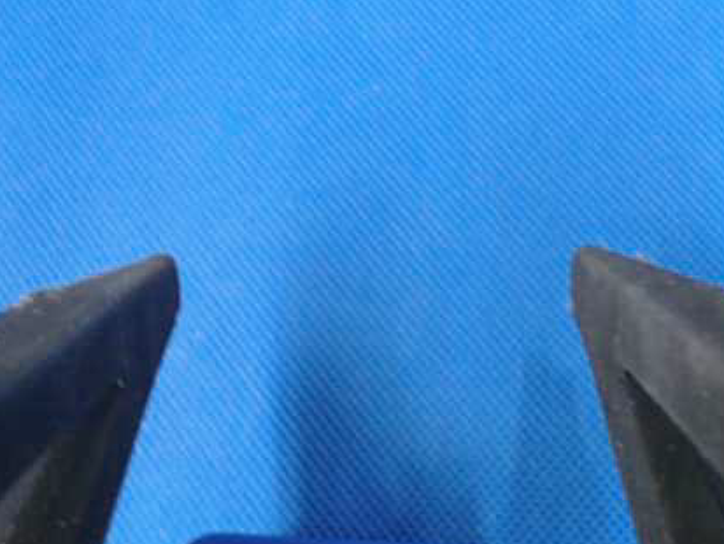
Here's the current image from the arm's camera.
**Question:** Find the distance between pixel 626,283 and the camera. I need it in centimeters.
**Answer:** roughly 13.7 centimeters

**Question:** Find the distance between pixel 703,150 and the camera. I need it in centimeters.
**Answer:** roughly 18.8 centimeters

**Question:** Find the distance between pixel 519,202 and the camera. I need it in centimeters.
**Answer:** roughly 18.8 centimeters

**Question:** Find the distance between pixel 113,130 and the camera. I need it in centimeters.
**Answer:** roughly 19.9 centimeters

**Question:** Find the distance between pixel 42,65 and the camera. I need it in centimeters.
**Answer:** roughly 20.4 centimeters

